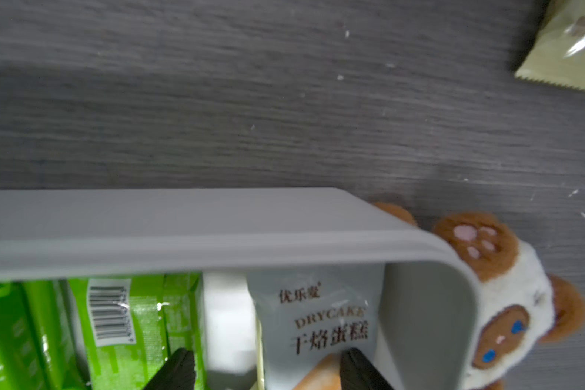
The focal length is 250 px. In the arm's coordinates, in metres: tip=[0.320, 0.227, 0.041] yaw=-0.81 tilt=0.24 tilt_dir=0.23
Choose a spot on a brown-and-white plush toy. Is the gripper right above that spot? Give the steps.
Brown-and-white plush toy: at (507, 300)
Spot straight below the gripper: (277, 359)
Gap right in the picture ≈ 0.089 m
Gap up in the picture ≈ 0.020 m
Picture right, in the arm's axes = (cos(yaw), sin(yaw)) = (cos(-0.81), sin(-0.81)) = (0.689, -0.724)
Picture up, in the arm's axes = (-sin(yaw), cos(yaw)) = (0.724, 0.689)
Move = gap right × picture right + gap up × picture up = 0.089 × (0.689, -0.724) + 0.020 × (0.724, 0.689) = (0.076, -0.051) m
New position = tip + move = (0.320, 0.227) + (0.076, -0.051) = (0.396, 0.176) m
Distance to move = √(0.076² + (-0.051)²) = 0.092 m
Lined up (within 0.02 m)? 0.092 ≥ 0.02, so no
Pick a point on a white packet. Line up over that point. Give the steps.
White packet: at (318, 333)
Spot straight below the gripper: (277, 359)
Gap right in the picture ≈ 0.014 m
Gap up in the picture ≈ 0.014 m
Picture right, in the arm's axes = (cos(yaw), sin(yaw)) = (cos(-0.81), sin(-0.81)) = (0.689, -0.724)
Picture up, in the arm's axes = (-sin(yaw), cos(yaw)) = (0.724, 0.689)
Move = gap right × picture right + gap up × picture up = 0.014 × (0.689, -0.724) + 0.014 × (0.724, 0.689) = (0.020, 0.000) m
New position = tip + move = (0.320, 0.227) + (0.020, 0.000) = (0.340, 0.227) m
Distance to move = √(0.020² + 0.000²) = 0.02000 m
Lined up to begin with (within 0.02 m)? 0.02000 ≥ 0.02, so no
